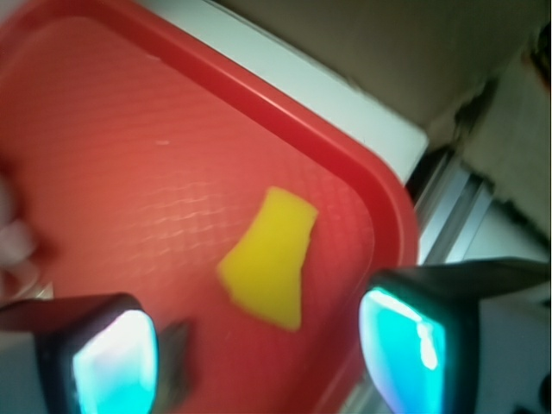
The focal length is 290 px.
What's the distance to the surface at 397,236 from the camera position in centimeters? Answer: Around 14.5 cm
What's the distance to the surface at 175,238 from the camera position in centimeters? Answer: Around 15.2 cm
What's the distance to the surface at 59,230 from the camera position in centimeters? Answer: Around 14.9 cm
What's the distance to the surface at 267,143 from the camera position in centimeters? Answer: Around 16.4 cm
What's the distance to the surface at 156,234 from the camera position in centimeters? Answer: Around 15.2 cm
